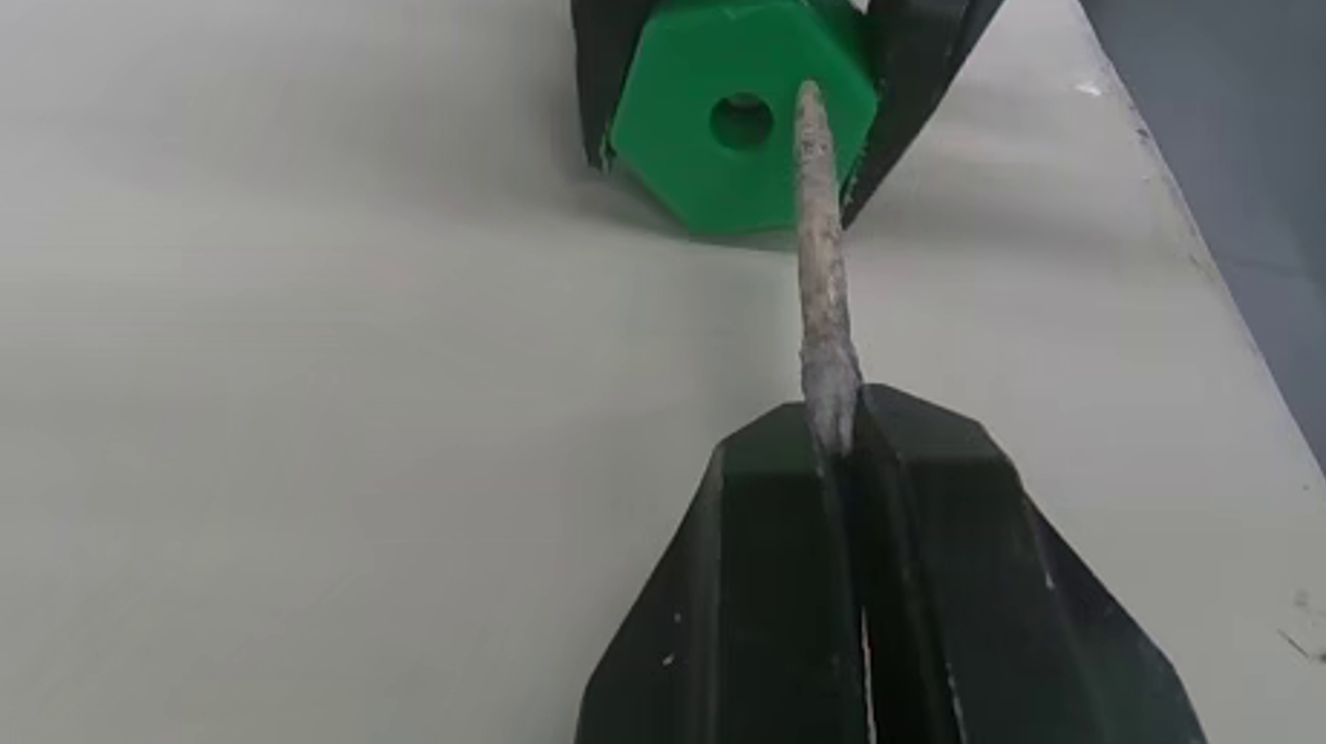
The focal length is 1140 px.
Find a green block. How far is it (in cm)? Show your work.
Pixel: (750, 18)
Edge pixels: (640, 45), (866, 125)
Size in the image = sqrt((866 - 640)**2 + (125 - 45)**2) = 240 px
True size ~ 2.8 cm
Depth = focal length * true size / size in the image = 1140 * 2.8 / 240 = 13.3 cm
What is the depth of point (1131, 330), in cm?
15.1
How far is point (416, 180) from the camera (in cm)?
14.6
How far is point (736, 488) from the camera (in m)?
0.07
